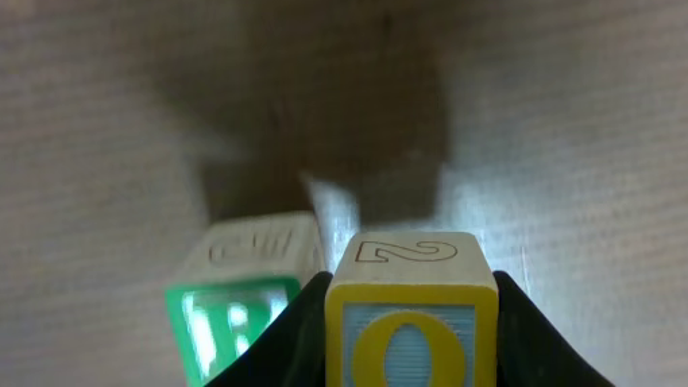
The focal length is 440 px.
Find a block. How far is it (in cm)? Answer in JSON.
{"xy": [413, 293], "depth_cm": 7.2}
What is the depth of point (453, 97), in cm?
11.6
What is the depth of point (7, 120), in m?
0.111
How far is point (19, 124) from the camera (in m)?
0.111
